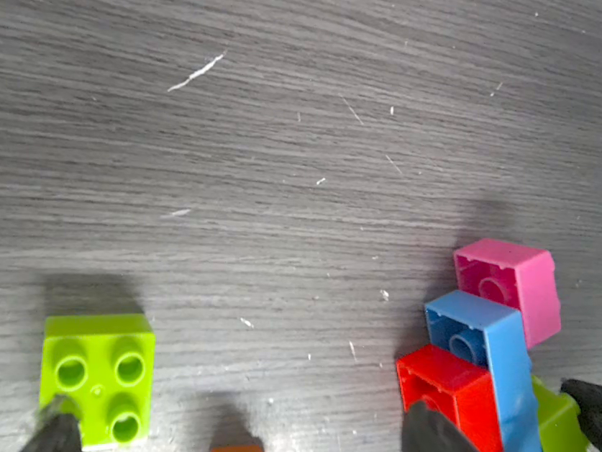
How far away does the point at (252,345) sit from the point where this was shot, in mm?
181 mm.
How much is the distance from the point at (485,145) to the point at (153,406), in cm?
17 cm.
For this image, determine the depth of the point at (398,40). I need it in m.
0.20 m.
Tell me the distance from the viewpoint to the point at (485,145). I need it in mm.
228 mm.
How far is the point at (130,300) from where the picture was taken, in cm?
16 cm.
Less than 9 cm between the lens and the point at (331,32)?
No.
